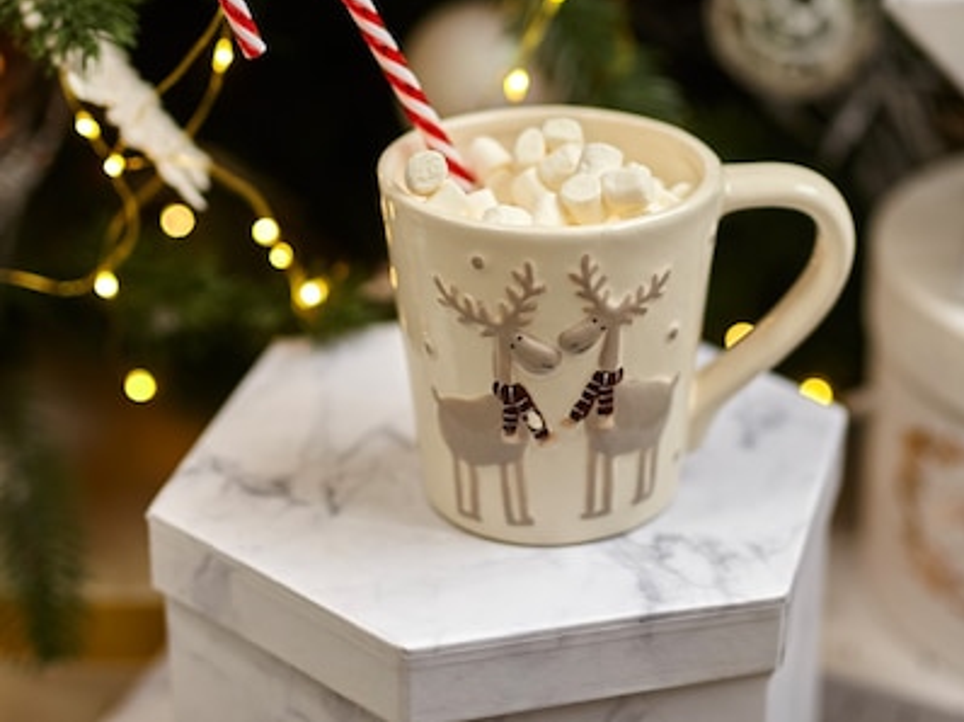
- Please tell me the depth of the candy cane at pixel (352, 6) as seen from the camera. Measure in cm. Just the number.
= 73.4
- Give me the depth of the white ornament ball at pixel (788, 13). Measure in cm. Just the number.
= 98.1
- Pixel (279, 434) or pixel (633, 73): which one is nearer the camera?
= pixel (279, 434)
